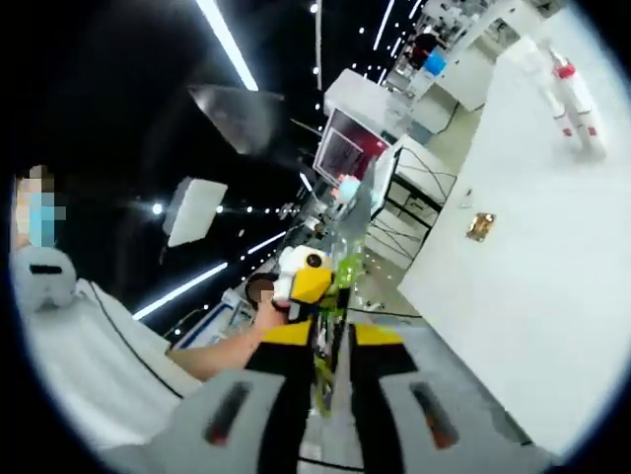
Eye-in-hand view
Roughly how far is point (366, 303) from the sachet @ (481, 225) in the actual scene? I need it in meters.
2.29
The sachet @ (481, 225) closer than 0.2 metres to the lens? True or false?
False
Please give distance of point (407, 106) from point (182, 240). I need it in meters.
4.37
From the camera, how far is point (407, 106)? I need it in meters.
3.16
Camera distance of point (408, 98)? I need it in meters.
3.14
